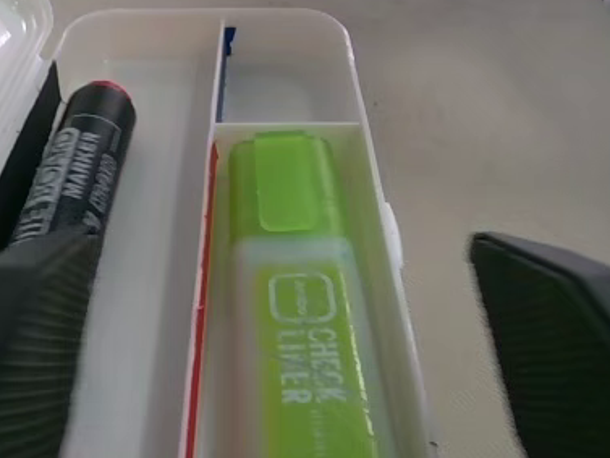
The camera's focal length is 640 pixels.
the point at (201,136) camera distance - 188mm
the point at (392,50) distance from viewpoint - 226mm
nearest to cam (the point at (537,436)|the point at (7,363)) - the point at (7,363)
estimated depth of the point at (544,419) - 85mm
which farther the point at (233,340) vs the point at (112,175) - the point at (112,175)
